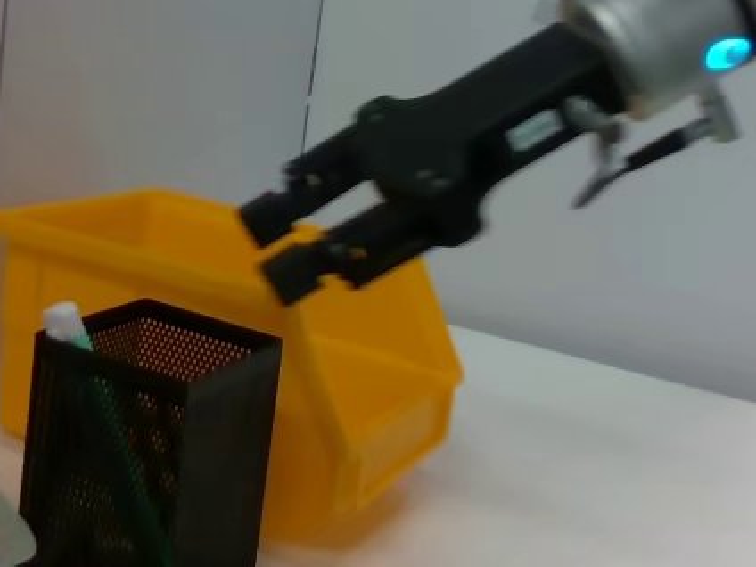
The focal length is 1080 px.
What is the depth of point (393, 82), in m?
0.931
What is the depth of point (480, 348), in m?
0.827
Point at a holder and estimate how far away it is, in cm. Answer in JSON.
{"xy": [159, 443], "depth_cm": 38.7}
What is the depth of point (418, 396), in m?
0.532
